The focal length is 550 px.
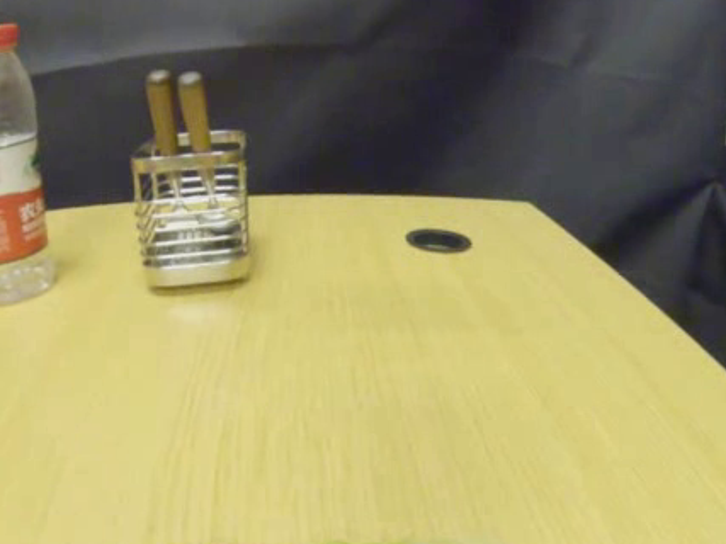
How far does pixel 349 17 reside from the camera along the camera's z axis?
652mm

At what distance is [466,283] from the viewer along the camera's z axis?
1.384ft

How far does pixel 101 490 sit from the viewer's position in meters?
0.189

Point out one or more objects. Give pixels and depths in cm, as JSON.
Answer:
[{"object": "wooden table", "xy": [369, 398], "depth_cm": 26.9}]

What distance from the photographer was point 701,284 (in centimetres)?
75.5

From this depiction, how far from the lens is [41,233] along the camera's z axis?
1.216ft

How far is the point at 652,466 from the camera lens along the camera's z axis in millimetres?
216

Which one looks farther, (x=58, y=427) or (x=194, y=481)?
(x=58, y=427)

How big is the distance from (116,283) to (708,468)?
430mm

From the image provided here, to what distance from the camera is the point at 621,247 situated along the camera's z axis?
0.809 metres

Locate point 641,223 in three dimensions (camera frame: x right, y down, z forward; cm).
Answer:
(43.5, -10.6, 79.2)

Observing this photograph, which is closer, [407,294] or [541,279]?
[407,294]

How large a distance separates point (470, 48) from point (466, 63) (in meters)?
0.027

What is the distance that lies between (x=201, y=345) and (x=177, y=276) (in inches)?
3.43

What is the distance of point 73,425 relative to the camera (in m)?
0.232

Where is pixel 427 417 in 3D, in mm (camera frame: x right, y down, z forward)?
(31, 80, 253)

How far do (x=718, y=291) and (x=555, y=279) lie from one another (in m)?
0.471

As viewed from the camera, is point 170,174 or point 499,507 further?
point 170,174
